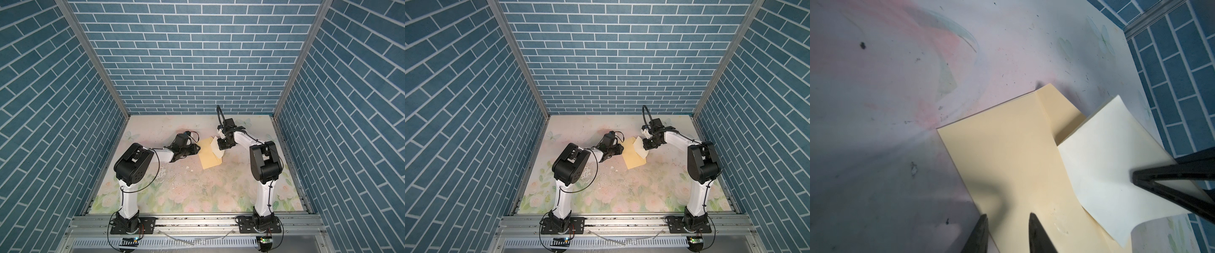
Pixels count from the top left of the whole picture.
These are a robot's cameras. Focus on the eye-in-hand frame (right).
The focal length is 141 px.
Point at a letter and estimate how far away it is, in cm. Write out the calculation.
Position in the image: (1106, 163)
Opposite edges: (1080, 126), (1158, 218)
Size in pixels = sqrt((1158 - 1080)^2 + (218 - 126)^2) = 121 px
Real size ≈ 12.7 cm
Depth = focal length * real size / size in pixels = 141 * 12.7 / 121 = 14.8 cm
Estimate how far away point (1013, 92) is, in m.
0.141
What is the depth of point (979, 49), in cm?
13.1
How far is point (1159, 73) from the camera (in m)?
0.455
